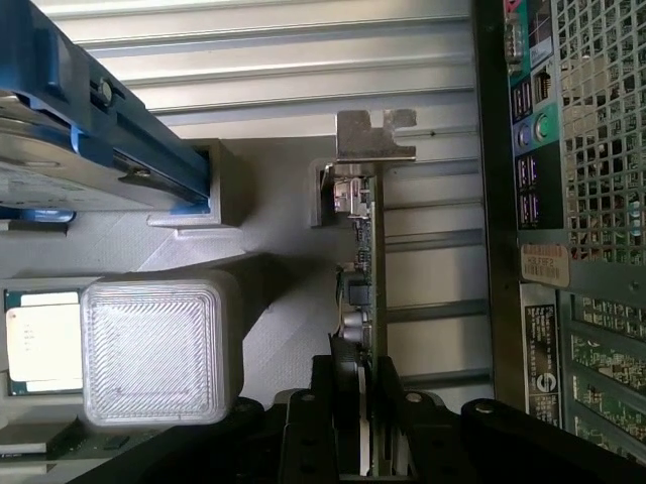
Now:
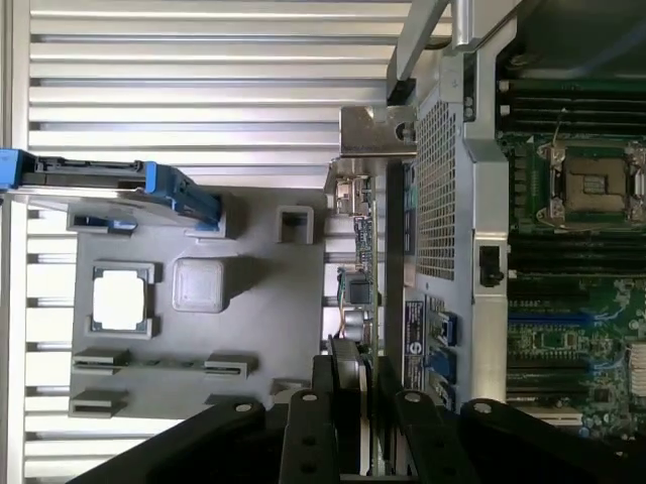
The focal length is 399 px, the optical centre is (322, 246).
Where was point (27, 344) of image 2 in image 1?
out of view
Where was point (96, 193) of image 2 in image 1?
out of view
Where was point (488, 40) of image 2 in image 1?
out of view
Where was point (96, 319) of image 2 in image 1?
[15, 377]
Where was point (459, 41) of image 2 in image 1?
out of view
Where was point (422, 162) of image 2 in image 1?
[589, 52]
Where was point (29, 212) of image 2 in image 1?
out of view
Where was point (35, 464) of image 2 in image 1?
out of view
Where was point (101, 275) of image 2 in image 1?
[18, 303]
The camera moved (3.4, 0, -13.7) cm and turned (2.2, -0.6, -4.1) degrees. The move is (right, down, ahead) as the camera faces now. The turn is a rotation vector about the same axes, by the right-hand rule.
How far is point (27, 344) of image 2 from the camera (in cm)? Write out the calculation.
Match in image 1: out of view, so can't triangulate
Estimated depth ≈ 35.4 cm
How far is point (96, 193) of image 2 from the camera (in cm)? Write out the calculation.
Match in image 1: out of view, so can't triangulate
Estimated depth ≈ 20.4 cm
